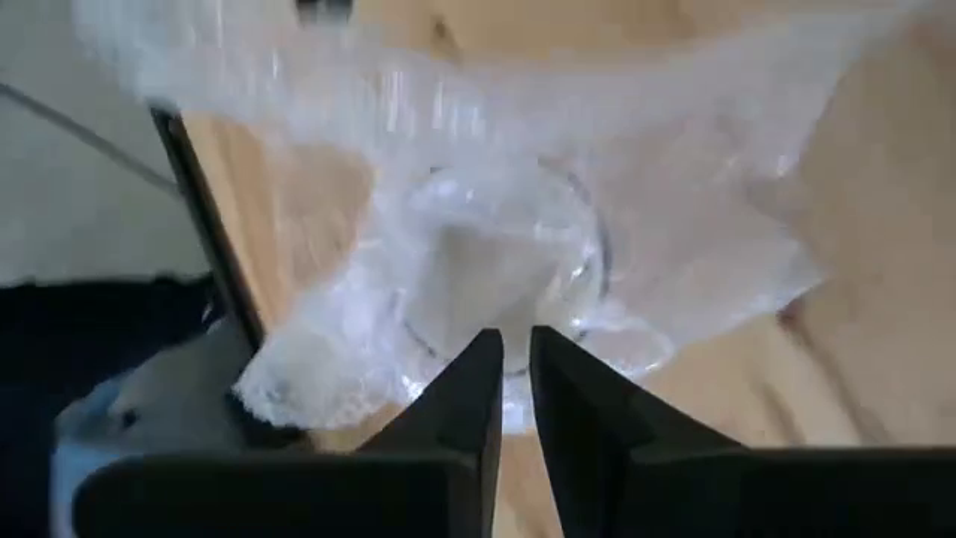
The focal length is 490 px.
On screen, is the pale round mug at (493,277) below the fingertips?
no
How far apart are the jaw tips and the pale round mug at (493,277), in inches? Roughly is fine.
6 in
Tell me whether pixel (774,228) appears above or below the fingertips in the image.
above
